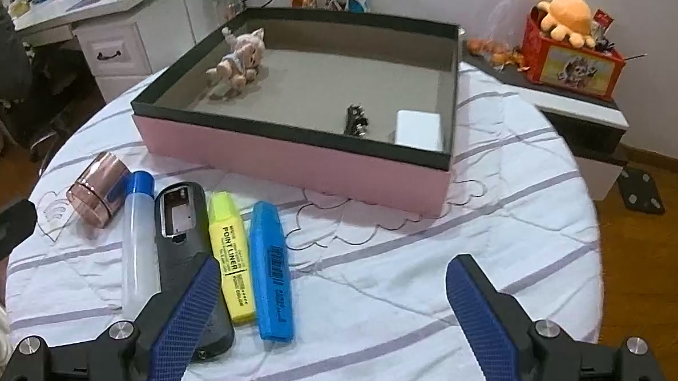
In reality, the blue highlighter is twenty-four millimetres wide.
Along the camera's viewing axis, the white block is two hundred eighty-one millimetres out.
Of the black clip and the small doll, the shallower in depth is the black clip.
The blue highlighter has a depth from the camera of two hundred ten millimetres.
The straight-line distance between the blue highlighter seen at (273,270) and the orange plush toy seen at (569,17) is one thousand sixty-five millimetres.
